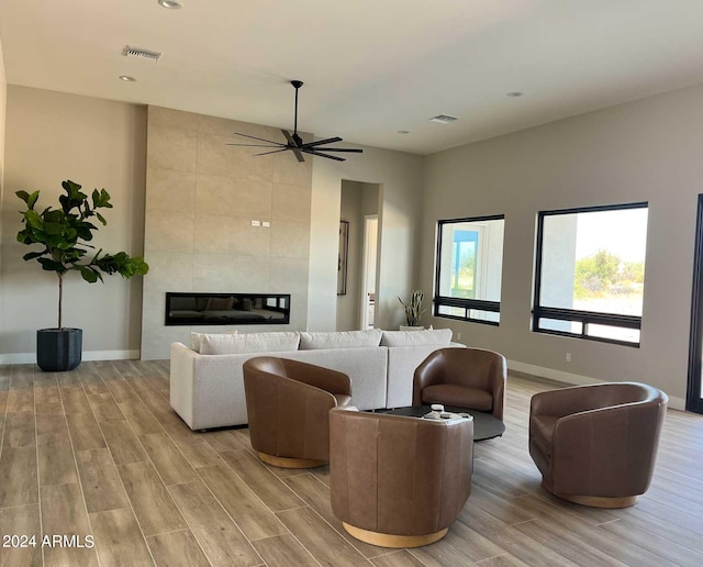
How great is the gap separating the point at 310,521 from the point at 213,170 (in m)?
5.93

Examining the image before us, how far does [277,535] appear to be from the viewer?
2725 millimetres

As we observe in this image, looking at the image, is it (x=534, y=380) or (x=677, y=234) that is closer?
(x=677, y=234)

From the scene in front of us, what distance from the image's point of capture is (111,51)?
5.41m

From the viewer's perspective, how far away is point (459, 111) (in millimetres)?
7016

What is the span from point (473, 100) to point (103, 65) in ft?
14.0

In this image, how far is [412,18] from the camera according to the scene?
173 inches

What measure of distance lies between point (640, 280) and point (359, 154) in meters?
4.88

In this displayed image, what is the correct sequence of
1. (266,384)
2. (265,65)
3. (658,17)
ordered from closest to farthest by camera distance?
(266,384) → (658,17) → (265,65)

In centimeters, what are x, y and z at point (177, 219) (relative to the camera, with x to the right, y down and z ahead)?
(-244, -90, 750)

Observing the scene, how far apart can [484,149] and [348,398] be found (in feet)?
19.1

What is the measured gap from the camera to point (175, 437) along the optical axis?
13.8ft

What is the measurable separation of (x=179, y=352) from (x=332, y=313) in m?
4.59

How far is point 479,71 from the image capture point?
557cm

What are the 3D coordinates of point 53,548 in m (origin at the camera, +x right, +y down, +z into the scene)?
(-1.40, 1.25, 2.51)

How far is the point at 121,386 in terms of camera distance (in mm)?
5828

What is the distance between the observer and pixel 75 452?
12.5 ft

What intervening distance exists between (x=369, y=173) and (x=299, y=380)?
5.91 metres

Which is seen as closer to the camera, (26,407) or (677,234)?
(26,407)

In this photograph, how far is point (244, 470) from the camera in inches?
141

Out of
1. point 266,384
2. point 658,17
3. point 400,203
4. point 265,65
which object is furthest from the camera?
point 400,203

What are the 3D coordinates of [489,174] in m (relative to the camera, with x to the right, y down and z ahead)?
(2.16, -1.71, 8.37)
